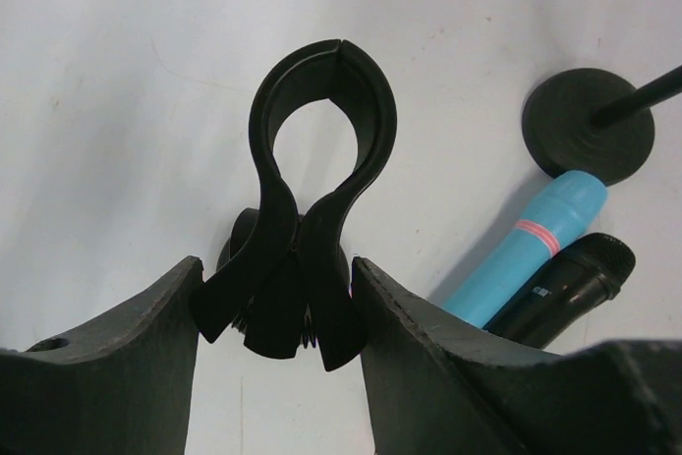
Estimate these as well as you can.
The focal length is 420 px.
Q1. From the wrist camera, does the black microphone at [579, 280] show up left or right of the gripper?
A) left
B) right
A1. B

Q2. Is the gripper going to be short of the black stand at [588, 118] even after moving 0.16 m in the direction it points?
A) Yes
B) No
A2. A

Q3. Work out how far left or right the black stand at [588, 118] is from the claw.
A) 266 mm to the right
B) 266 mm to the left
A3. A

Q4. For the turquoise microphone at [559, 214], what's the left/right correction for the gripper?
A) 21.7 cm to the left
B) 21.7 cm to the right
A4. B

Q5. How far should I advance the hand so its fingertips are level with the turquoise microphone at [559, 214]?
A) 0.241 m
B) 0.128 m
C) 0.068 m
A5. B

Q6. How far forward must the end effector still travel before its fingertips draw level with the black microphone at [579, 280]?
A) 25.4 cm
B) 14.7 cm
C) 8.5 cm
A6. C

